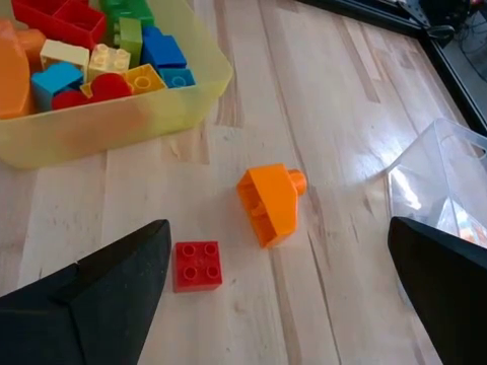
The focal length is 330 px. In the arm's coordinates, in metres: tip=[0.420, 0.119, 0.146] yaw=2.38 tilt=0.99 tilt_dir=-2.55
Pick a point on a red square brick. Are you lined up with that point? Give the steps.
Red square brick: at (197, 266)
Spot straight below the gripper: (202, 326)
Gap right in the image ≈ -0.011 m
Gap up in the image ≈ 0.036 m
Image right, in the arm's axes = (cos(yaw), sin(yaw)) = (cos(2.38), sin(2.38)) = (-0.724, 0.690)
Image up, in the arm's axes = (-sin(yaw), cos(yaw)) = (-0.690, -0.724)
Move = gap right × image right + gap up × image up = -0.011 × (-0.724, 0.690) + 0.036 × (-0.690, -0.724) = (-0.017, -0.034) m
New position = tip + move = (0.420, 0.119) + (-0.017, -0.034) = (0.403, 0.085) m
Distance to move = √((-0.017)² + (-0.034)²) = 0.038 m
Lined up (within 0.02 m)? 0.038 ≥ 0.02, so no
